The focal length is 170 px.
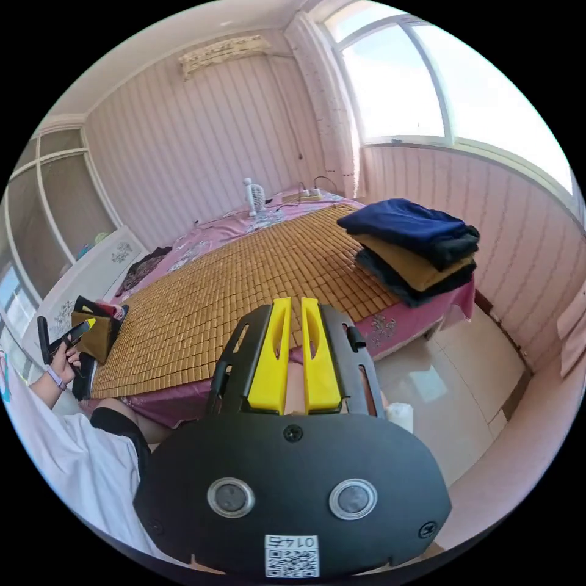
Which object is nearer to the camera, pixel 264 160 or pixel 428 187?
pixel 428 187

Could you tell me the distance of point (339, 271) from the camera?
509mm

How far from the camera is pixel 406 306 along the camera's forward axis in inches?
14.97

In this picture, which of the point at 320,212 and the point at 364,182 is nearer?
the point at 320,212

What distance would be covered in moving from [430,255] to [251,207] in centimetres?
127.7

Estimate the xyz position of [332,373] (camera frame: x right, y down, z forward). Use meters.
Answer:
(0.016, 0.031, 0.067)

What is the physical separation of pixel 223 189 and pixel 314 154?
1.07 m

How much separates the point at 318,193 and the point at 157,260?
1.49 m

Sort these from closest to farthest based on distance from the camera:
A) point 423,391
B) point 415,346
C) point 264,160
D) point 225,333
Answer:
point 225,333
point 423,391
point 415,346
point 264,160

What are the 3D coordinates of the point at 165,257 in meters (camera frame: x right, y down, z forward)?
(-1.162, -0.378, 1.271)

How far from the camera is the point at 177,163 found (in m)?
1.21

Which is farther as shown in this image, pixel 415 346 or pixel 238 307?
pixel 415 346

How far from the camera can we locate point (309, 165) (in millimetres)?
1541

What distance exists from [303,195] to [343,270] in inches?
38.92

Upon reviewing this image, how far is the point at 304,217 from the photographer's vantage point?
3.061 feet

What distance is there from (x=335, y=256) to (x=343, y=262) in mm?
53

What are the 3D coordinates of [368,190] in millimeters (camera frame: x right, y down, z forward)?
(739, -1077, 1400)

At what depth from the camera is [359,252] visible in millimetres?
513

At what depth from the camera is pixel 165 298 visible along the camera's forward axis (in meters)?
0.71

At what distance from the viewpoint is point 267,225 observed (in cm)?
99.5

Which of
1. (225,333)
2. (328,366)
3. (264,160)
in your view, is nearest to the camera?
(328,366)

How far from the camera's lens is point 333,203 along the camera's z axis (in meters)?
1.01

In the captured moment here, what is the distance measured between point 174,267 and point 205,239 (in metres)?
0.35
